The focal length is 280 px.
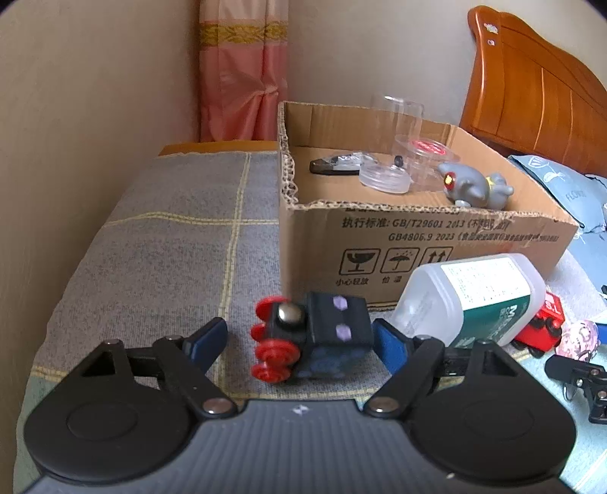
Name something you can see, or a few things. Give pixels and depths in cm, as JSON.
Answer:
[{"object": "pink curtain", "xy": [243, 76], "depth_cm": 57.5}, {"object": "grey toy", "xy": [474, 186], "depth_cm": 21.5}, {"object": "train", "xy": [539, 331], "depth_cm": 14.7}, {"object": "bottle", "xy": [474, 296], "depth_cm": 11.3}, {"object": "open cardboard box", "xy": [417, 247], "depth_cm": 14.4}]

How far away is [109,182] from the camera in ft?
0.996

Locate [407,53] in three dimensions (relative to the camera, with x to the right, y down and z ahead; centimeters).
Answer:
(38.9, -73.5, 79.2)

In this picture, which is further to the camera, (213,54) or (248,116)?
(248,116)

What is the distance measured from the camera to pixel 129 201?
24.9 cm

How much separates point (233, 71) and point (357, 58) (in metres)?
0.512

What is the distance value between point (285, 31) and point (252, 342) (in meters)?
0.757

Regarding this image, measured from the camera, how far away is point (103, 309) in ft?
0.516

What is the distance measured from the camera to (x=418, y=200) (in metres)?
0.258

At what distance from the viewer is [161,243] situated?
0.690ft

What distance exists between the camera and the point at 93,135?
249mm

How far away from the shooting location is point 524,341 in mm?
156

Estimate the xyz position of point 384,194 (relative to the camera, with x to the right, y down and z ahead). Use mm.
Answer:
(79, -57, 259)

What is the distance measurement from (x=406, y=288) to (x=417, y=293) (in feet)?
0.035

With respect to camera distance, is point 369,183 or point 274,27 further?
point 274,27

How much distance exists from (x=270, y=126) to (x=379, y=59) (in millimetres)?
536

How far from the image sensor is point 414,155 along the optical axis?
0.269m

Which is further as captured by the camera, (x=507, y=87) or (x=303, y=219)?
(x=507, y=87)
